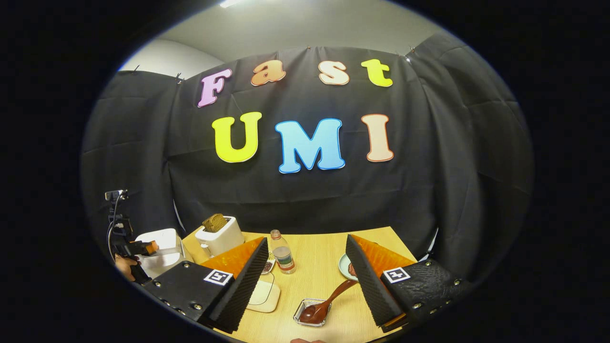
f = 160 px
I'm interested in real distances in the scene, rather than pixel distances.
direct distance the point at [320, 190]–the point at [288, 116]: 49.5 cm.
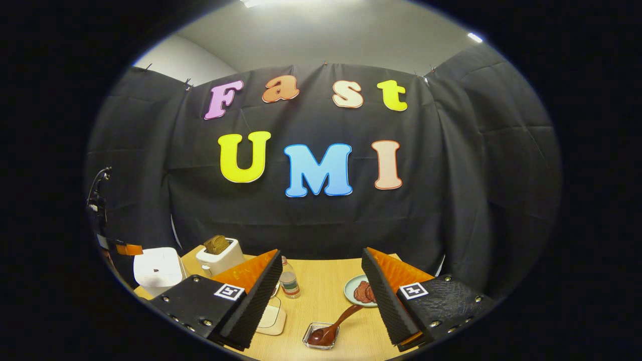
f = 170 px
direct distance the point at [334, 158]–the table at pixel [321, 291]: 70.8 cm.
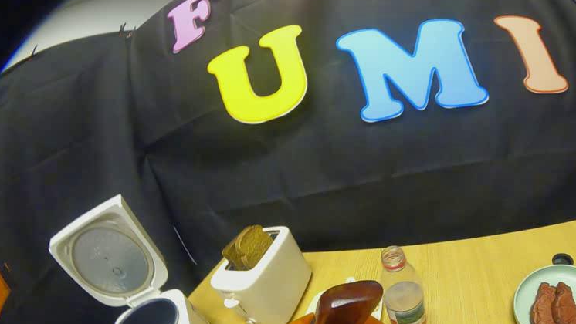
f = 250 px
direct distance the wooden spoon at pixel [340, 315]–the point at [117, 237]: 50.3 cm.
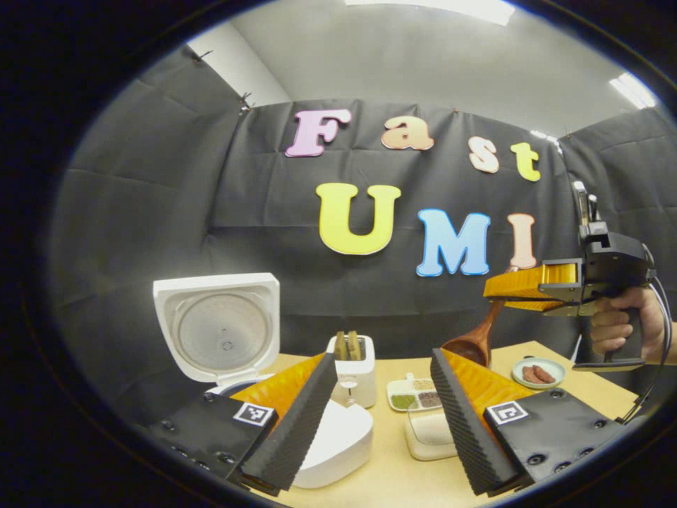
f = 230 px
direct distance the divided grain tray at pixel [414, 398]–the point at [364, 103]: 149.9 cm.
